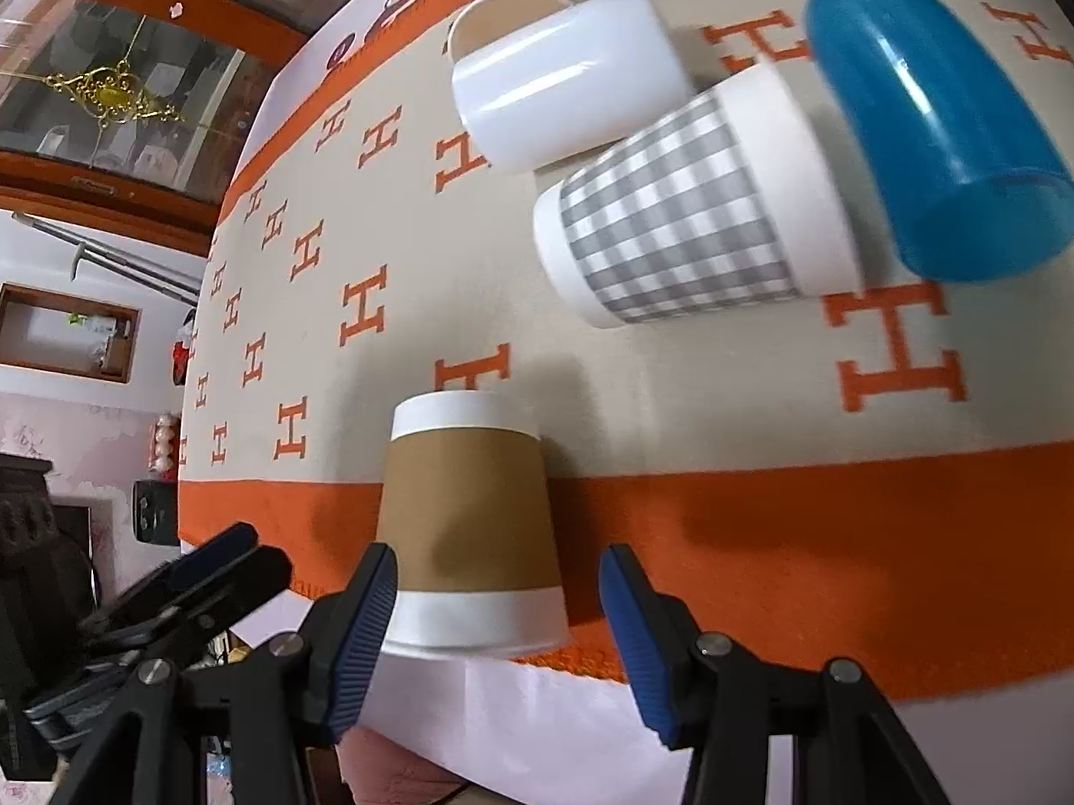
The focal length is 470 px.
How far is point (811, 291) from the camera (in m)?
0.097
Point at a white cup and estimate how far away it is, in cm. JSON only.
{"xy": [571, 83], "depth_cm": 13.8}
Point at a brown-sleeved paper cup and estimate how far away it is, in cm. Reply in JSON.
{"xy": [464, 520], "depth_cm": 13.6}
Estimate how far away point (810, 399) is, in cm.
12.2
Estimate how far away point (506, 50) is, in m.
0.143
